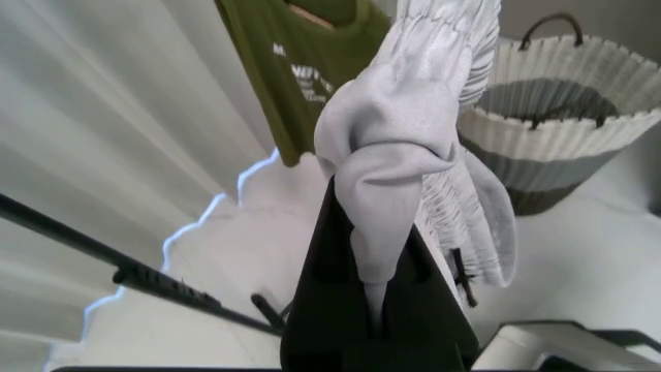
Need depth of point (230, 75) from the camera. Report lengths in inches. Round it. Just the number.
46

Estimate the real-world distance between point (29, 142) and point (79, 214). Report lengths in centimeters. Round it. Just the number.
27

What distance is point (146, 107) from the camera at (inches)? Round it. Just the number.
40

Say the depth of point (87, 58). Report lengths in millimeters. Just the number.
855

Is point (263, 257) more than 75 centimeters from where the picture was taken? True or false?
True.

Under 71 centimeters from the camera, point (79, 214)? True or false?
False.

